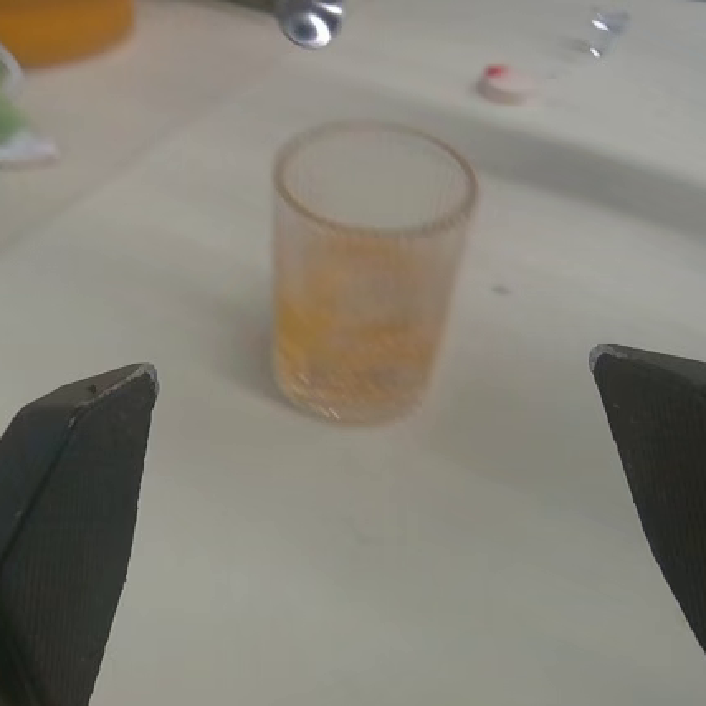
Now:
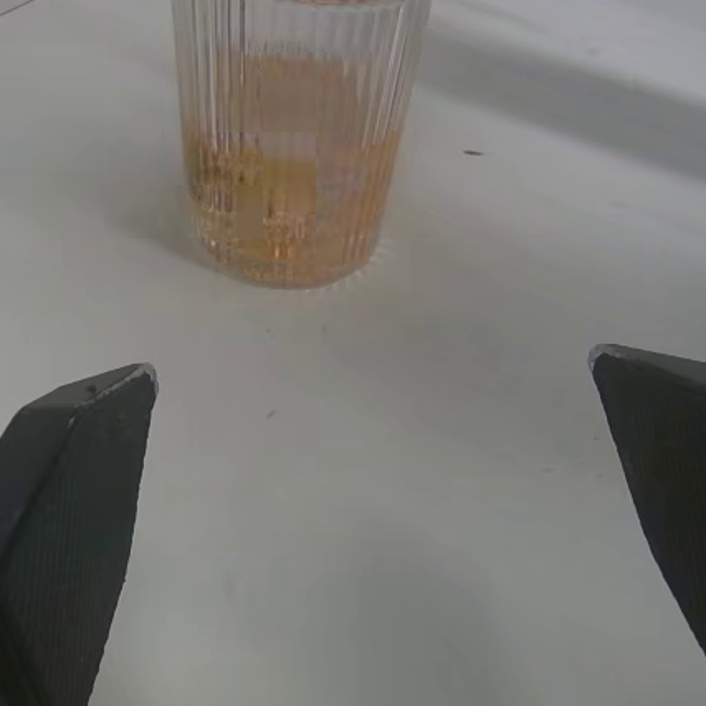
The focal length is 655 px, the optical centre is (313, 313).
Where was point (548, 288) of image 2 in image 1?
[572, 413]
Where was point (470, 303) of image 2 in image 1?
[508, 430]
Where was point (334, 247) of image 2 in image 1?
[394, 389]
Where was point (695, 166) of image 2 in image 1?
[690, 290]
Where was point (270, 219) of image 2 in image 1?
[343, 372]
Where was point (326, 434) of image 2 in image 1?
[403, 552]
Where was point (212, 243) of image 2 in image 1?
[293, 390]
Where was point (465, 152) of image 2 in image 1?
[492, 291]
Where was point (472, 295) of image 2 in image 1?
[509, 423]
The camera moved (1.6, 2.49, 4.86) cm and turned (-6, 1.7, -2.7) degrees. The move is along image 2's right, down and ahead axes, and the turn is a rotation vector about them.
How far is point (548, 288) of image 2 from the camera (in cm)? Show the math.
In image 1: (572, 413)
Lens distortion: small
With the camera's turn undone = (572, 413) rotated by (6, -1.7, 2.7) degrees = (544, 354)
Parallax in y = 354 - 288 = 66 px
Pixels from centre = 354 - 313 = 41 px
Depth = (focal length × move down - pixels from centre × move ahead) / parallax = (655 × 2.49 - 41 × 4.86) / 66 = (1630.95 - 199.26) / 66 = 1431.69 / 66 = 21.7 cm
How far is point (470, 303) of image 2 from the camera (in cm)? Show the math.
In image 1: (508, 430)
Lens distortion: small
With the camera's turn undone = (508, 430) rotated by (6, -1.7, 2.7) degrees = (481, 368)
Parallax in y = 368 - 303 = 65 px
Pixels from centre = 368 - 313 = 55 px
Depth = (focal length × move down - pixels from centre × move ahead) / parallax = (655 × 2.49 - 55 × 4.86) / 65 = (1630.95 - 267.3) / 65 = 1363.65 / 65 = 21.0 cm
